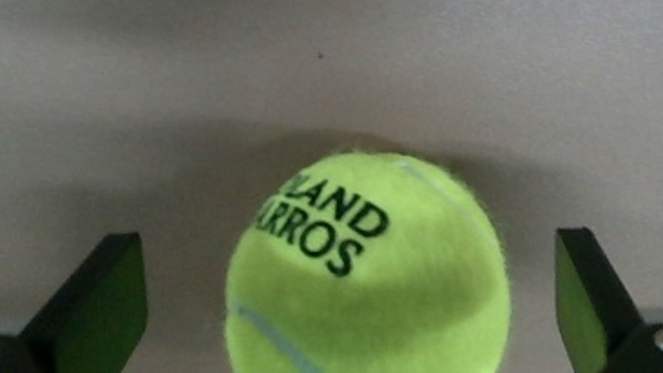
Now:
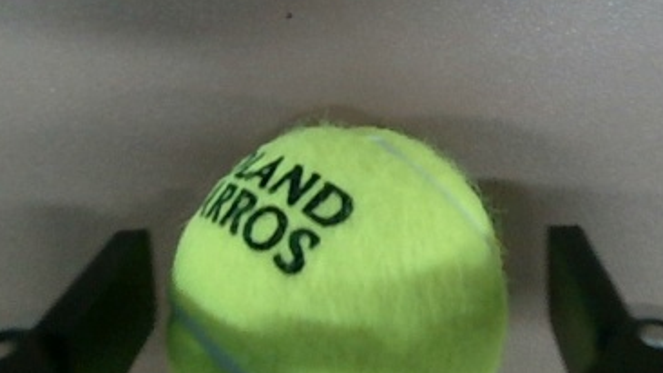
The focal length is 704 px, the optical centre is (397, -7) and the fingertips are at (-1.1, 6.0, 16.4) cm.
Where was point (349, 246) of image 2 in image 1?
[386, 253]
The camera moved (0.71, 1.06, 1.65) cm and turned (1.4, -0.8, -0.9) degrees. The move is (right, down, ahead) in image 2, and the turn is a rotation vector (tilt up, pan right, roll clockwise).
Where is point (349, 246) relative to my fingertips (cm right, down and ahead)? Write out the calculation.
Same point in image 1: (386, 253)
Lens distortion: small
Corrected for the turn = (386, 253) rotated by (-1.4, 0.8, 0.9) degrees = (392, 273)
Parallax in x = 392 - 349 = 43 px
Pixels from centre = 392 - 397 = -5 px
Depth = (focal length * move right - pixels from centre * move ahead) / parallax = (704 * 0.71 - (-5) * 1.65) / 43 = (499.84 - (-8.25)) / 43 = 508.09 / 43 = 11.8 cm
Right of the camera = (x - centre x) * depth / focal length = (349 - 397) * 11.8 / 704 = -0.8 cm
Down from the camera = (y - centre y) * depth / focal length = (246 - (-7)) * 11.8 / 704 = 4.2 cm
Offset = (right, down, depth) - fingertips = (-0.8, 4.2, 11.8) - (-1.1, 6.0, 16.4) = (0.3, -1.8, -4.6) cm
Between the fingers? no
